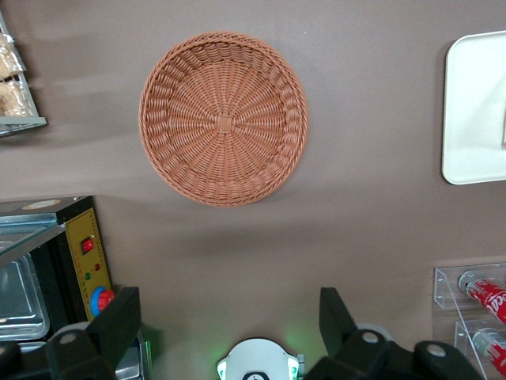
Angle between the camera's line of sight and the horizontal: 76 degrees
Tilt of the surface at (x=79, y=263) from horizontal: 89 degrees
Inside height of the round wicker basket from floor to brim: 1.7 in
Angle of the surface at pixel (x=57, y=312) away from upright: 82 degrees
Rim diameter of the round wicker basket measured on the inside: 10.8 in
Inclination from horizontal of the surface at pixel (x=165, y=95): 51 degrees
